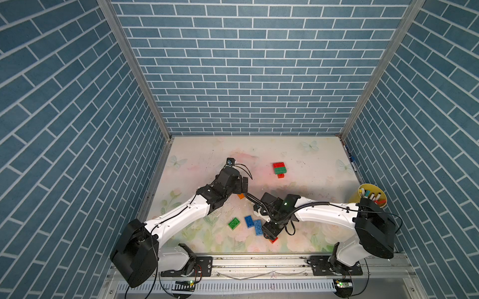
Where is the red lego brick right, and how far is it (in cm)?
(279, 165), 103.9 cm
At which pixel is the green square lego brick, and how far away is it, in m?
(233, 224), 0.852 m
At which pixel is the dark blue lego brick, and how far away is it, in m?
(249, 222), 0.856 m
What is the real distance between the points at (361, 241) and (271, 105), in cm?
81.4
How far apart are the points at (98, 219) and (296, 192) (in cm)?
86.5
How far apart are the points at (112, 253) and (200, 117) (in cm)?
85.2
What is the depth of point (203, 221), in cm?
87.8
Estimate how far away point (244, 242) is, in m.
0.818
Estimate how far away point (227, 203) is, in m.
0.926
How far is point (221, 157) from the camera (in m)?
1.131
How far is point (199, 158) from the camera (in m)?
1.115
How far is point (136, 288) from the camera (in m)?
0.421
